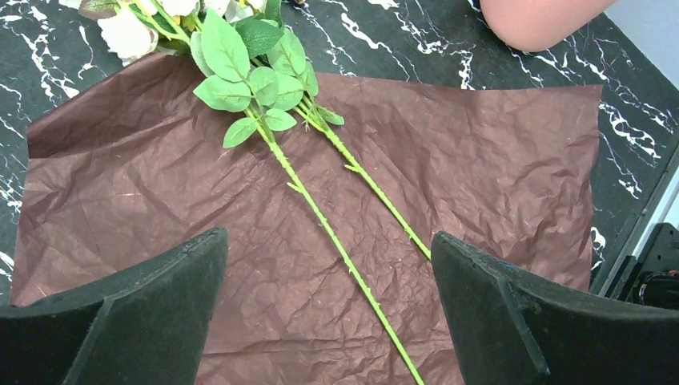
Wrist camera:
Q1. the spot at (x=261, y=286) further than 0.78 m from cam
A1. No.

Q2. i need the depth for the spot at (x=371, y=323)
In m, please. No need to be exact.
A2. 0.34 m.

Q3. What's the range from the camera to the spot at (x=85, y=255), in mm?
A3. 287 mm.

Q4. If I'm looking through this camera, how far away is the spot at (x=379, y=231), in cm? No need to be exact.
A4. 35 cm.

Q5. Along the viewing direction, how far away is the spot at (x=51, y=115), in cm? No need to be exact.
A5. 27 cm.

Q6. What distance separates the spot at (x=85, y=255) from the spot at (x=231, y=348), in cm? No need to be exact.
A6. 15 cm.

